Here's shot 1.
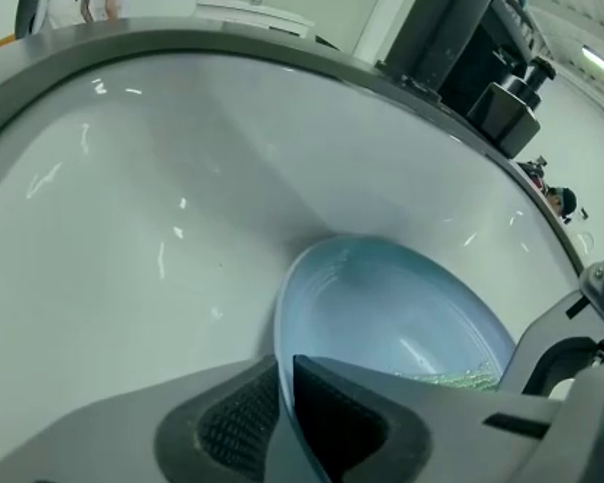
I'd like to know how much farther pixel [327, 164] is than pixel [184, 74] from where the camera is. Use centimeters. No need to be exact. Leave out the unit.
6

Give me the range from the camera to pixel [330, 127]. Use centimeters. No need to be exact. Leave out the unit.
14

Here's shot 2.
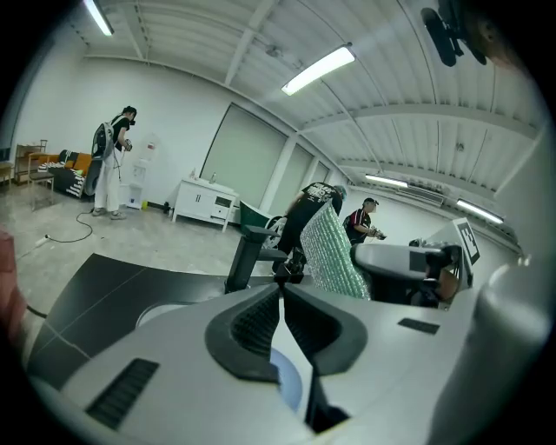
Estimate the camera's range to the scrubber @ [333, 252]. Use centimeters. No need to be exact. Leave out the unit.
13

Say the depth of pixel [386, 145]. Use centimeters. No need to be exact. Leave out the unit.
192

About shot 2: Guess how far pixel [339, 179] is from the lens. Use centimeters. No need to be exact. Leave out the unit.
402

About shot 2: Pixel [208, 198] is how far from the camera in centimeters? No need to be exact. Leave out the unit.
204

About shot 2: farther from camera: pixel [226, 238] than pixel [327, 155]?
No

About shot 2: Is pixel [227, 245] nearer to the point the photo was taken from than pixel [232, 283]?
No

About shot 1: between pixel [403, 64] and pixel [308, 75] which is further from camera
pixel [403, 64]

